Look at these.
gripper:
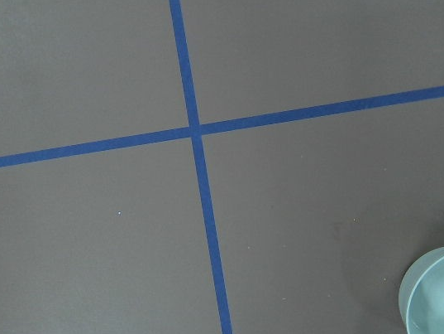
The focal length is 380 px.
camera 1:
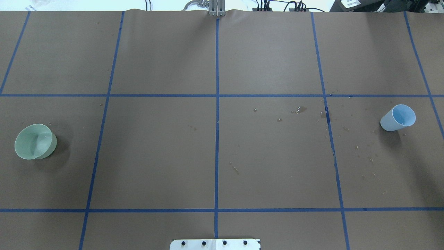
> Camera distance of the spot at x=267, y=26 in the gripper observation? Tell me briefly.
Depth: 14.2 inches.
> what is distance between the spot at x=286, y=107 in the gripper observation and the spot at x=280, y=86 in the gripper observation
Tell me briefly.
They're about 0.8 inches apart.
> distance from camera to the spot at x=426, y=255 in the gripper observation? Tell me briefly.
Close to 14.0 inches.
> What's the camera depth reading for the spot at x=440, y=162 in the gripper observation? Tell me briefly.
It's about 14.2 inches away.
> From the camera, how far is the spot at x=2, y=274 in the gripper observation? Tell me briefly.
15.2 inches or so.
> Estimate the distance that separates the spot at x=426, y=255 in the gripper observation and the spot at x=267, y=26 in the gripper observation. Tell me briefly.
~10.2 inches
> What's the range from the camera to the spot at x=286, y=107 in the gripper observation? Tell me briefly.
Around 14.3 inches.
